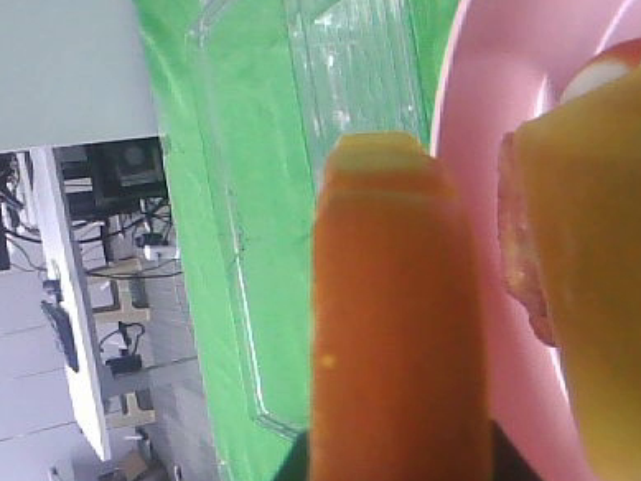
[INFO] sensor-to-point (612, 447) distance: 176 millimeters.
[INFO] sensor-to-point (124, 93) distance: 709 millimeters.
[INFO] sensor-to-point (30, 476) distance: 4617 millimeters.
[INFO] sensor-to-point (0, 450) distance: 4564 millimeters.
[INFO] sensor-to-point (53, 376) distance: 4690 millimeters.
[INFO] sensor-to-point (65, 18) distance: 693 millimeters.
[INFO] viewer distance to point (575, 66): 209 millimeters.
